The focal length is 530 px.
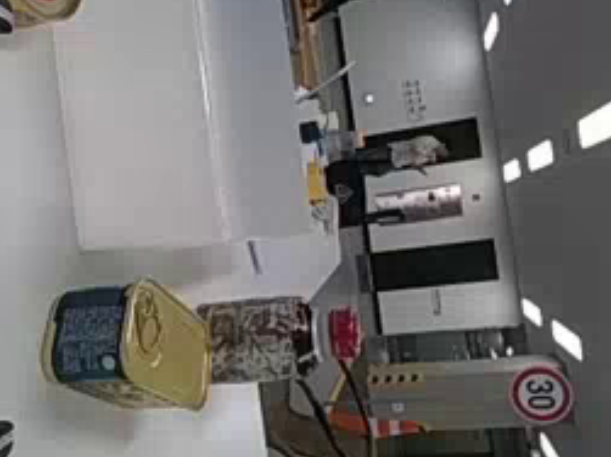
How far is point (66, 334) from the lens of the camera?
0.26m

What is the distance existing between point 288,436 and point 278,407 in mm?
115

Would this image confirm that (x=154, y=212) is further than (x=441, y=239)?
No

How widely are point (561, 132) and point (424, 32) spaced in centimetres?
298.0

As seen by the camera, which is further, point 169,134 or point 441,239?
point 441,239

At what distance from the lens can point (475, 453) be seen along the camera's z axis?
7958 millimetres

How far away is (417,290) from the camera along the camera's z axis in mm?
7942

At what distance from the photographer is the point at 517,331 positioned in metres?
7.73

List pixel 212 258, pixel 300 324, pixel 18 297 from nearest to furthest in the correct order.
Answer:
pixel 18 297, pixel 300 324, pixel 212 258

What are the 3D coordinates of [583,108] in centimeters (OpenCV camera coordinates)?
(252.1, -110.4, 497.8)

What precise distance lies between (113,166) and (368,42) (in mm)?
8151

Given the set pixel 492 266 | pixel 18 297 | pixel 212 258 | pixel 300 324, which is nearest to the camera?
pixel 18 297

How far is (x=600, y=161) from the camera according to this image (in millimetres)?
4775

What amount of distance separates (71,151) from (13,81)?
0.164ft

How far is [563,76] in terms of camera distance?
17.576ft

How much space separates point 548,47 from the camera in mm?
5602

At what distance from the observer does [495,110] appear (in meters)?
7.91

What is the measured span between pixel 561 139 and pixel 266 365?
594.2 centimetres

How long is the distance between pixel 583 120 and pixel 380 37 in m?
3.71

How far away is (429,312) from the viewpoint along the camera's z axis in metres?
7.94

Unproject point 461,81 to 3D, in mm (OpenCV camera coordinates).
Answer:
(2214, -2117, 7715)

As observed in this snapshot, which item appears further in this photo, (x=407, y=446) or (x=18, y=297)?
(x=407, y=446)

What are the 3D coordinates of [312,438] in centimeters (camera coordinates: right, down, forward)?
(2.1, 72.5, 182.8)
